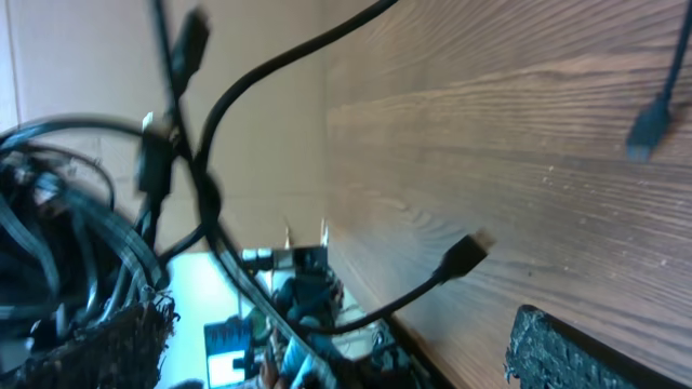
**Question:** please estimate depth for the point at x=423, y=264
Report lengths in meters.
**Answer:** Looks like 0.490m.

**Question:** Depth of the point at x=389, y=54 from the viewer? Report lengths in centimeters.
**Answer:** Around 55.1cm.

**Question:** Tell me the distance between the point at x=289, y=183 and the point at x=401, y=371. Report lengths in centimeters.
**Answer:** 58.4cm or so.

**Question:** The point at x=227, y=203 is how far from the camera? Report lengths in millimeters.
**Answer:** 895mm.

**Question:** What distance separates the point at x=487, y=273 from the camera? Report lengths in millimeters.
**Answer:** The depth is 366mm.

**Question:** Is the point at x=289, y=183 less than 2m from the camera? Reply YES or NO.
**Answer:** YES

